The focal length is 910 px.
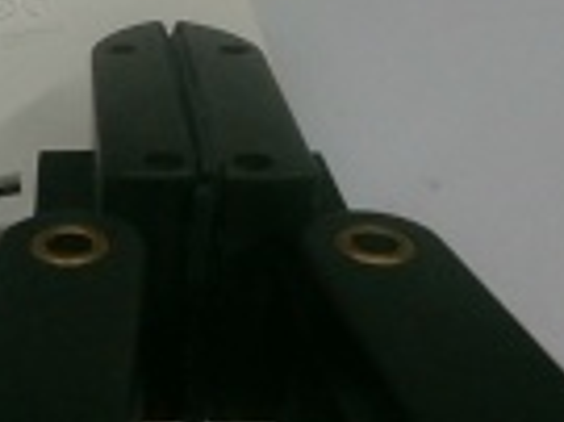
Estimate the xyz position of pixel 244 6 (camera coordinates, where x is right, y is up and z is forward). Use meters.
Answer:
(-0.005, 0.028, 0.122)

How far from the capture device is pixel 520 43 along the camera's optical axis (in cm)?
16.7

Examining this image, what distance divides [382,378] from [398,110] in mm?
97

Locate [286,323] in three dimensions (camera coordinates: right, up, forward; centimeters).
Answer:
(0.0, -1.0, 8.3)

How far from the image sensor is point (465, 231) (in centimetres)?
15.2

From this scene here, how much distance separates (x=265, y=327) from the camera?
3.40 inches

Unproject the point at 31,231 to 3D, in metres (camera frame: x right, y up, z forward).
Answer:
(-0.021, -0.002, 0.075)

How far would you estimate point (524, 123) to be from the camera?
16.1 cm

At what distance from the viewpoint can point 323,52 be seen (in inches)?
6.30

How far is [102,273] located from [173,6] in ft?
0.190

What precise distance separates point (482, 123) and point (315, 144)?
0.093 feet

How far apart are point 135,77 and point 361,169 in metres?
0.065

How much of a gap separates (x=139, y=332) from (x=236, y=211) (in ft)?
0.058

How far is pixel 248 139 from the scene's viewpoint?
0.284 feet

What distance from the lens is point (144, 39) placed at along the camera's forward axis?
0.344 feet

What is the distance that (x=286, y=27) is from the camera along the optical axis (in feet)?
0.527

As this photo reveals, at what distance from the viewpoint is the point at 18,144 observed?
0.109m
